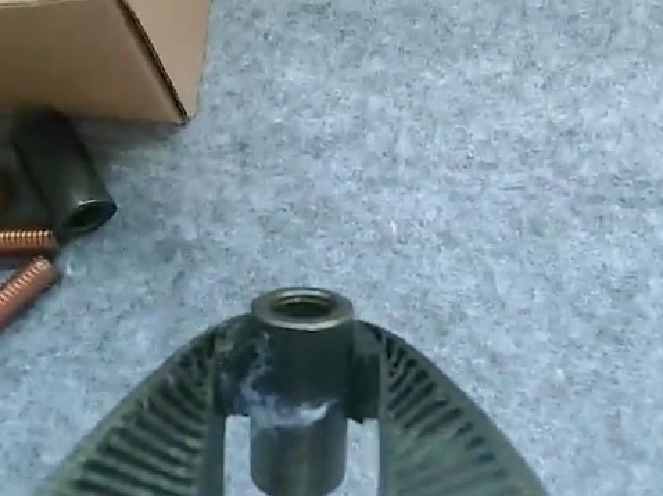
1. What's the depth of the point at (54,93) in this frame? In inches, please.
7.0 inches from the camera.
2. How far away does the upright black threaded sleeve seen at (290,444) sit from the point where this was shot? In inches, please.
Maybe 4.4 inches.
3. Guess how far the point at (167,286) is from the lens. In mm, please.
About 190 millimeters.
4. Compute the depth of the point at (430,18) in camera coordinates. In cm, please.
About 20.8 centimeters.
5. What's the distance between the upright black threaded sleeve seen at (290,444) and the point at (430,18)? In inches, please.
I'd say 6.0 inches.
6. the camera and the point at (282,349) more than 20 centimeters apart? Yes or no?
No
